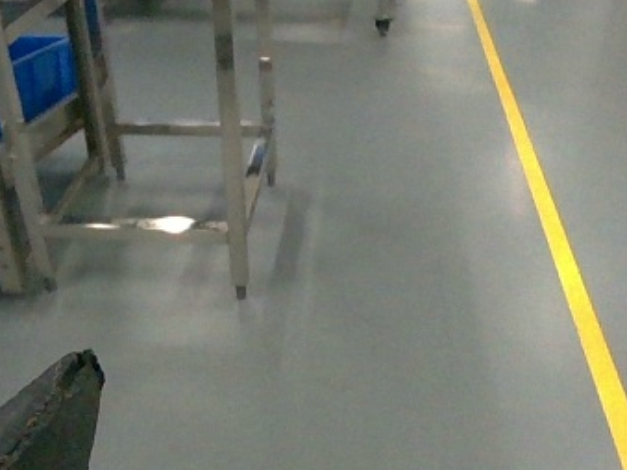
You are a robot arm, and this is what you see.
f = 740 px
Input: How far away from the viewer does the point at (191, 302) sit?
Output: 69.9 inches
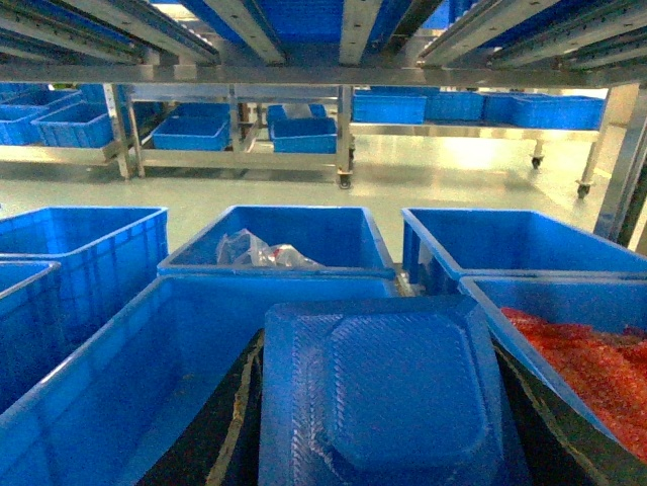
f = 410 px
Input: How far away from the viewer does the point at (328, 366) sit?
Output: 2.7 inches
